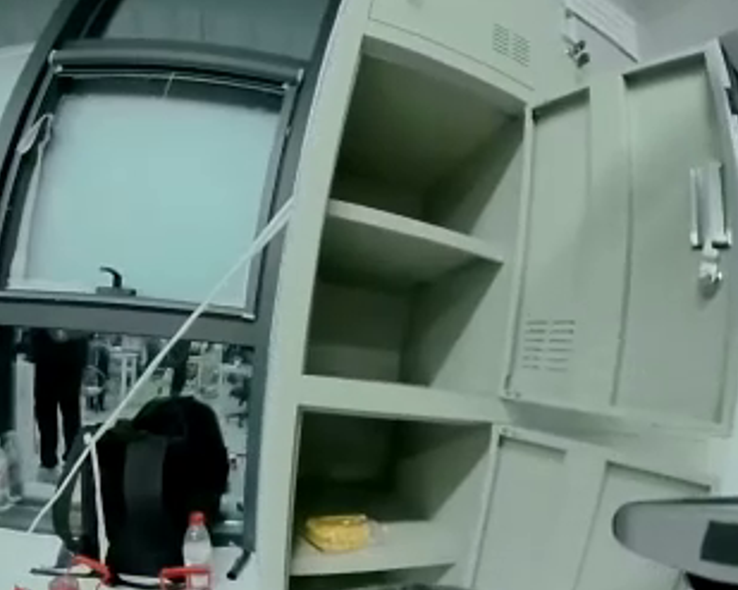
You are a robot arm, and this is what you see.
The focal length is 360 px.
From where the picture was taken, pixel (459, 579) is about 391 mm away.
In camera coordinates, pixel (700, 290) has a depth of 260 mm.
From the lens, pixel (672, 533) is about 103 mm away.
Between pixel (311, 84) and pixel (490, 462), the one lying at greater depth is pixel (311, 84).
